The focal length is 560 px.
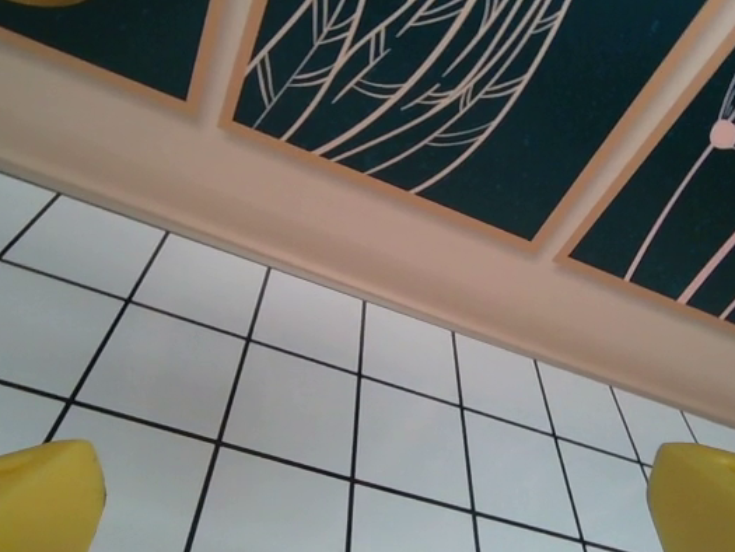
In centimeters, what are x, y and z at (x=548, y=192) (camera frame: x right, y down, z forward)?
(16.9, -7.8, 51.7)

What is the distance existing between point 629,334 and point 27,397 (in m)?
0.574

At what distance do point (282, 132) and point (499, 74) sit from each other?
19.3 centimetres

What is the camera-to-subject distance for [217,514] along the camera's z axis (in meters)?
0.347

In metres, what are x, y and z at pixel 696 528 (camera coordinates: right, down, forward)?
(0.047, 0.036, 0.079)

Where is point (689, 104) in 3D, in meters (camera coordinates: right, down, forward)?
(0.271, -0.145, 0.460)

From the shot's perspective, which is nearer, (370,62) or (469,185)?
(370,62)

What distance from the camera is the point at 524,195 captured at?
1.705 feet

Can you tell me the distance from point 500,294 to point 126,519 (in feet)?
1.337

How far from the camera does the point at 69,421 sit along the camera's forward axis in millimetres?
352

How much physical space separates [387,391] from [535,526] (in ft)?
0.517

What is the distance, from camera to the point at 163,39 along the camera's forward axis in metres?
0.449

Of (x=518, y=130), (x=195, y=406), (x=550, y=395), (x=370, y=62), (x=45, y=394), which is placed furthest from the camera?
(x=550, y=395)

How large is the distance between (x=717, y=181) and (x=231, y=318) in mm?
454

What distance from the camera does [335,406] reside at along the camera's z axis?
446mm

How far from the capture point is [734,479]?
0.246 ft

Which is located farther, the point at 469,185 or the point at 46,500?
the point at 469,185

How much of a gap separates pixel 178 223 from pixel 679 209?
0.480 m

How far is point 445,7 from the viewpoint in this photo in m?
0.424

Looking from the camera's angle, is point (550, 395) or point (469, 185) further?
point (550, 395)

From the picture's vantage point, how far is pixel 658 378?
2.143ft

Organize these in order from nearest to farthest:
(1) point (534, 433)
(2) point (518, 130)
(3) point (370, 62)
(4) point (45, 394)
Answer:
(4) point (45, 394), (3) point (370, 62), (2) point (518, 130), (1) point (534, 433)

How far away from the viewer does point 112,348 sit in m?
0.403
